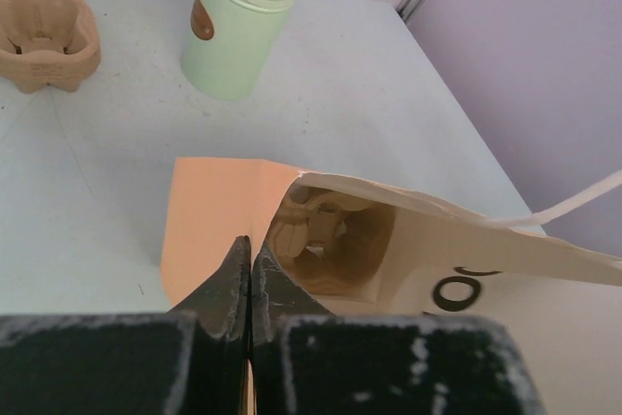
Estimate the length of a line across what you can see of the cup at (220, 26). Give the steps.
Real span ≈ 9.9 cm
Opposite edges: (192, 13), (269, 50)
Apparent span = sqrt((269 - 192)^2 + (50 - 13)^2) = 85 px
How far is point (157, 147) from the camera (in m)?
0.44
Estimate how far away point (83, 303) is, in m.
0.34
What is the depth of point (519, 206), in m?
0.63
